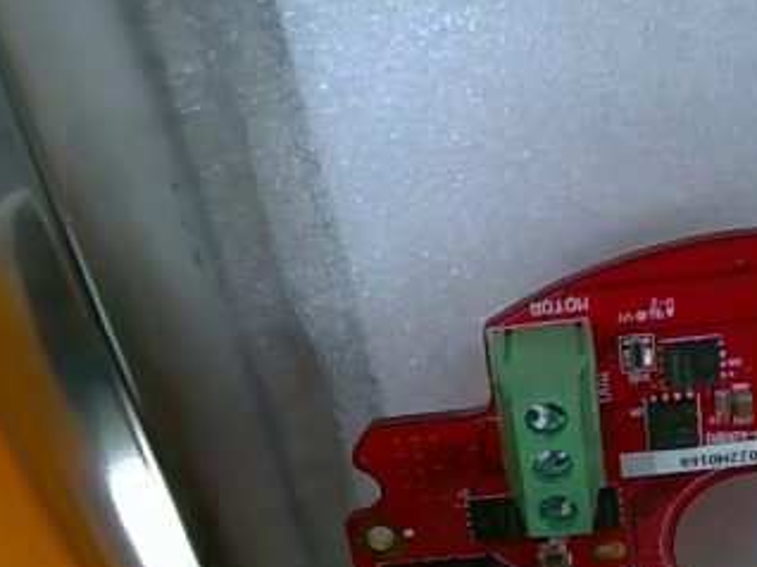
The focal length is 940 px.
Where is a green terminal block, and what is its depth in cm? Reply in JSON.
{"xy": [546, 394], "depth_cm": 10.9}
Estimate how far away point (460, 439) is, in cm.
11.6
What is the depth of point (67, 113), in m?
0.10
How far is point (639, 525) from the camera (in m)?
0.11
